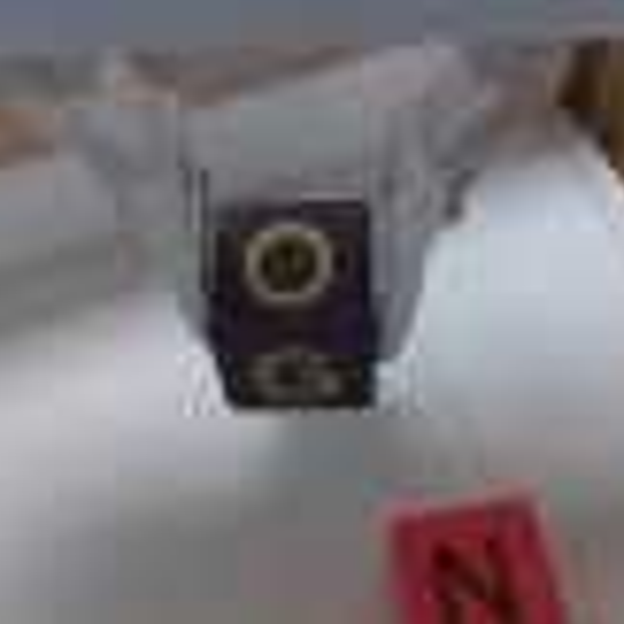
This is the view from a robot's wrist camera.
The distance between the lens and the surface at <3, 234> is 253 mm.
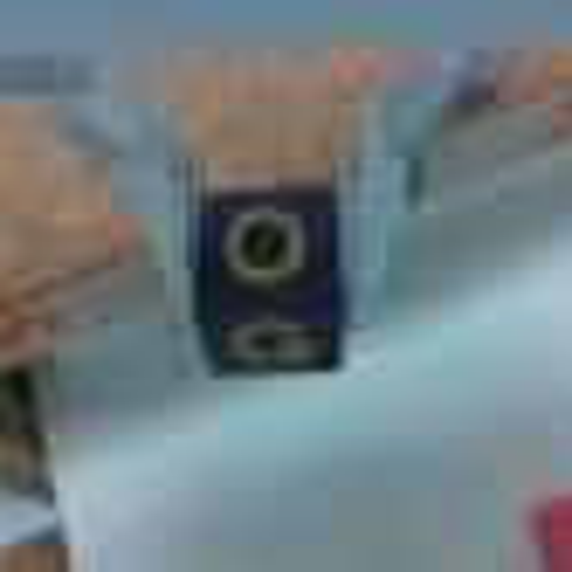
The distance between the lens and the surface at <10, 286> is 231 mm.
